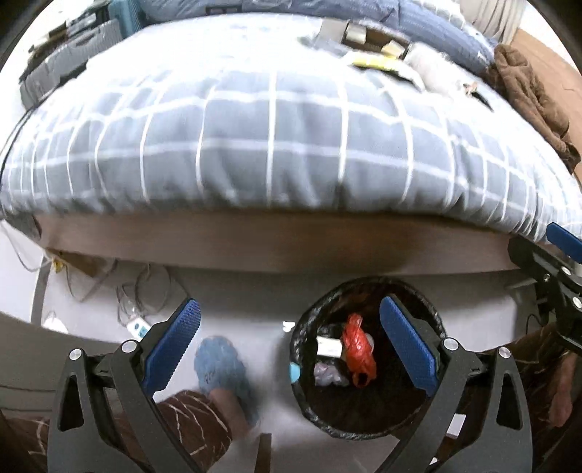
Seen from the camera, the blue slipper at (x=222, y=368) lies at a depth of 46cm.
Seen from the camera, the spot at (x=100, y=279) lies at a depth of 55cm.
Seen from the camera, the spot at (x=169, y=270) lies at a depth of 58cm.
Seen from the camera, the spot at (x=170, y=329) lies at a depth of 8cm.
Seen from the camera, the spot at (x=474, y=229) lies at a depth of 21cm.
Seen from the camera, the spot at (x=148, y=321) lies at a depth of 51cm.
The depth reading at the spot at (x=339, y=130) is 13cm.
